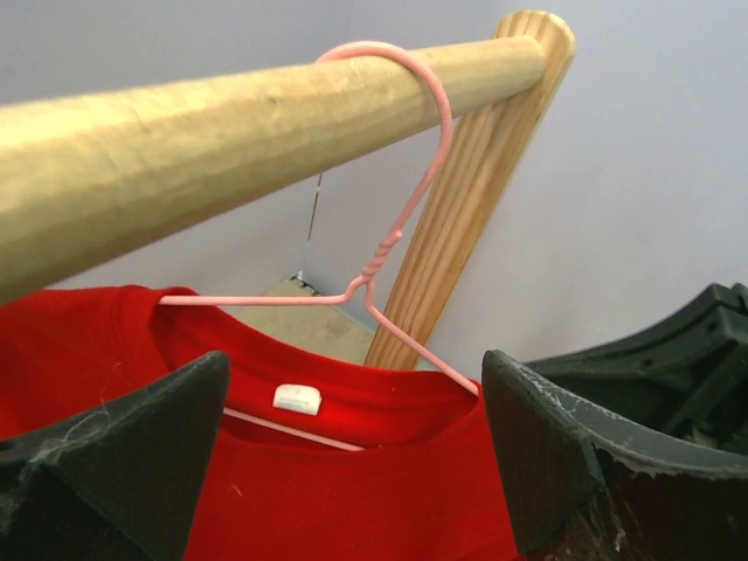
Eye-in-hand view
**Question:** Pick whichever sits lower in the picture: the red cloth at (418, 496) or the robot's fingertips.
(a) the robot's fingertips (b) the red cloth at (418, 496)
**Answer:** b

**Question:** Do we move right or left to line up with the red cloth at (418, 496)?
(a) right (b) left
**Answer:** a

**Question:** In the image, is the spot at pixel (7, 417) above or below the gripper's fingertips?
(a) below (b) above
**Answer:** a

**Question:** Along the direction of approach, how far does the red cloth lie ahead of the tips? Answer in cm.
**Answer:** 1.8 cm

